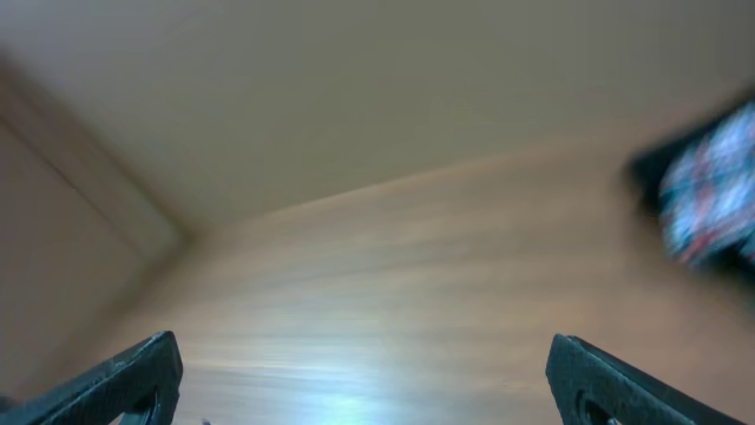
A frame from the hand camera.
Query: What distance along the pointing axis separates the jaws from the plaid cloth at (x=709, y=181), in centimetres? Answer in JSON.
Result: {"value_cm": 19.4}
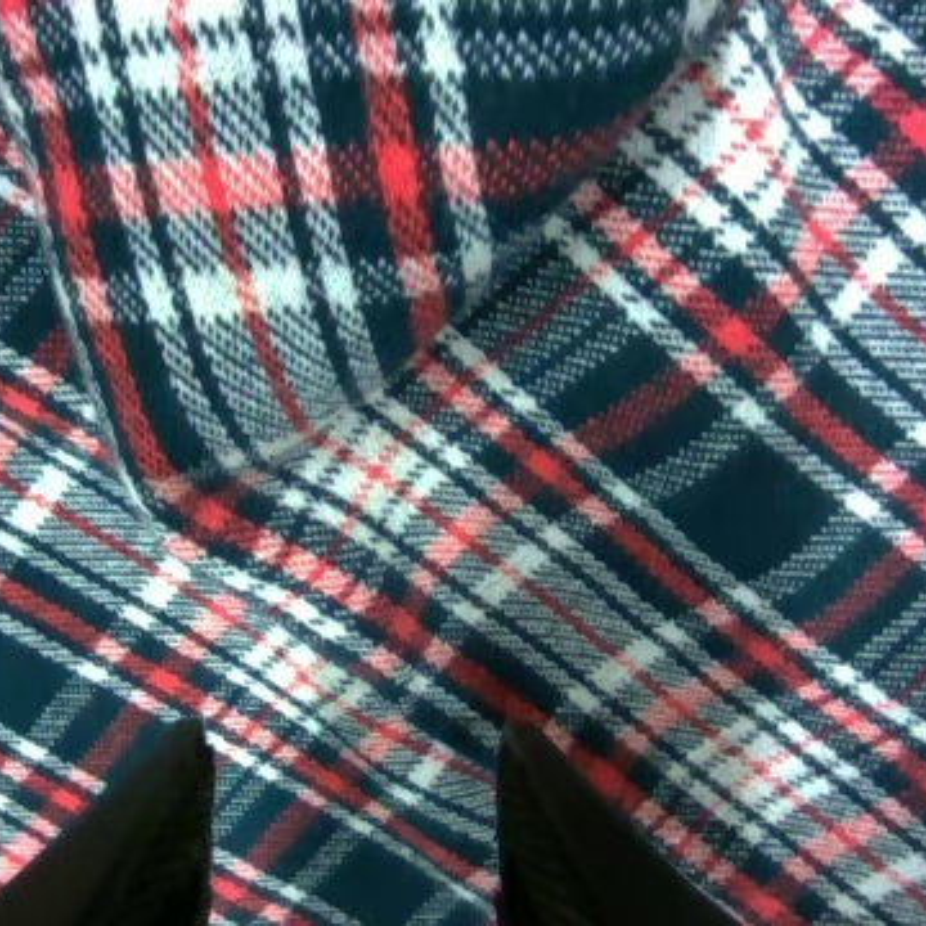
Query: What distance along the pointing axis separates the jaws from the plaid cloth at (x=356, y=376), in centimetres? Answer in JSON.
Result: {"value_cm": 2.6}
